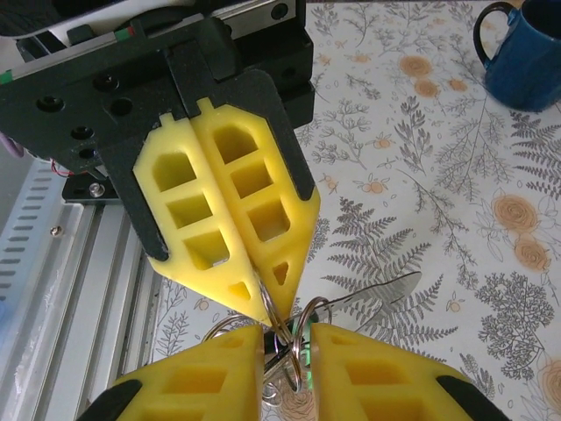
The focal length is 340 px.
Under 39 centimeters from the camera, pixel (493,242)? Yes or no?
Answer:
Yes
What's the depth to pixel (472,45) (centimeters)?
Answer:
About 44.4 centimeters
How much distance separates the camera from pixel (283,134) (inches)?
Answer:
About 3.9 inches
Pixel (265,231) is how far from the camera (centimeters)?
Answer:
About 10.5 centimeters
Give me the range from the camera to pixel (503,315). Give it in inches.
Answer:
About 10.7 inches
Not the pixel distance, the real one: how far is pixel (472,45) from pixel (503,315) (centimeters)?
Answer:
About 35.4 centimeters
